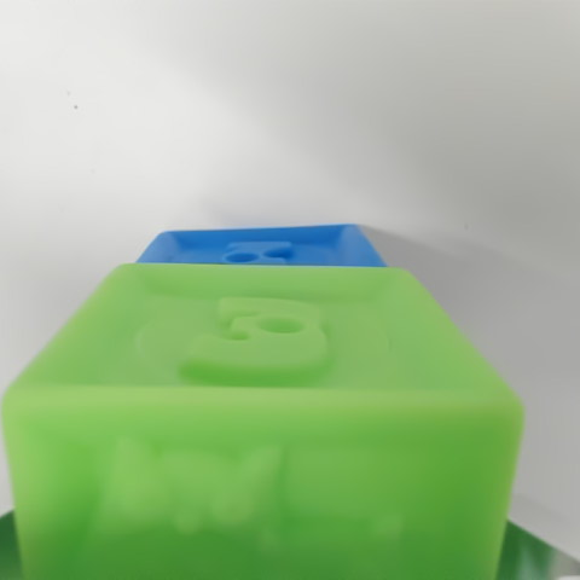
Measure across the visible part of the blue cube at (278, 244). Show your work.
Actual span ≈ 5.5 cm
Edges: (153, 242), (371, 246)
Apparent span = √((371 - 153)² + (246 - 242)²) = 218 px
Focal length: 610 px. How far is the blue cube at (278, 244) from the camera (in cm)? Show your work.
Distance = focal length × actual span / apparent span = 610 × 5.5 / 218 = 15.4 cm
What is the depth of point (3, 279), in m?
0.168
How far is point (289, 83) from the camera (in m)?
0.154
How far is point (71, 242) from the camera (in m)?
0.165
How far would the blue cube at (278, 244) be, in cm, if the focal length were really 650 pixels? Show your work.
Distance = focal length × actual span / apparent span = 650 × 5.5 / 218 = 16.4 cm
